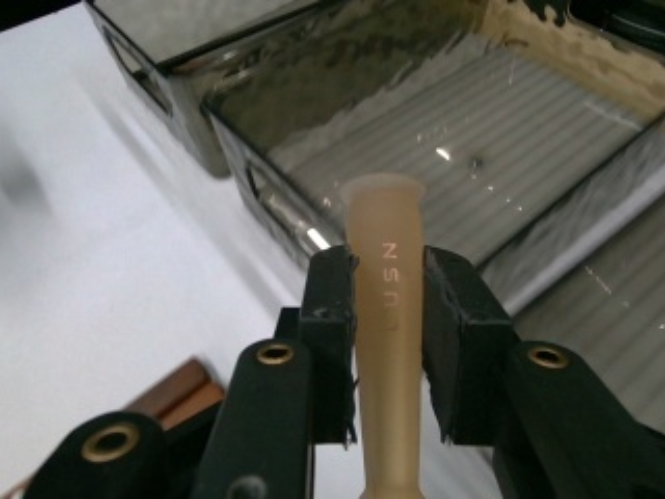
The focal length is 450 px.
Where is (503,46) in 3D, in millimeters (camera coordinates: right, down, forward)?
(133, -157, 347)

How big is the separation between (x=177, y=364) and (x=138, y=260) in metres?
0.073

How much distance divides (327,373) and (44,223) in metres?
0.284

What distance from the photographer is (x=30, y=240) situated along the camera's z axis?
280 mm

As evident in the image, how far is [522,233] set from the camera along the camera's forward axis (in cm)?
15.8

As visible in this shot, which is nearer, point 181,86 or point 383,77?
point 181,86

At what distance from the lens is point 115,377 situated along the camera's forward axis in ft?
0.733

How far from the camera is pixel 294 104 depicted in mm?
262

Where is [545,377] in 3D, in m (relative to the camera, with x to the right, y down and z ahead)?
(0.029, 0.018, 0.061)

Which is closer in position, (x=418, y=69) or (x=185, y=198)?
(x=185, y=198)

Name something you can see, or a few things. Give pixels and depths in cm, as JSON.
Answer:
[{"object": "tan wooden handle", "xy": [389, 258], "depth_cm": 8.7}]

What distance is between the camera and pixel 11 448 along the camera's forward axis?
0.209 meters

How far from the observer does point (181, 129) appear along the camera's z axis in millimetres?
282

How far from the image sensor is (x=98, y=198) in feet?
0.967

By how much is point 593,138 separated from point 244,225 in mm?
226

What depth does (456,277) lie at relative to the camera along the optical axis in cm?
8.3

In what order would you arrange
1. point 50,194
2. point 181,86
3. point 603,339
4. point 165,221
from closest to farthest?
point 603,339 < point 181,86 < point 165,221 < point 50,194

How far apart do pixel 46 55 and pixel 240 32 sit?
0.576 ft
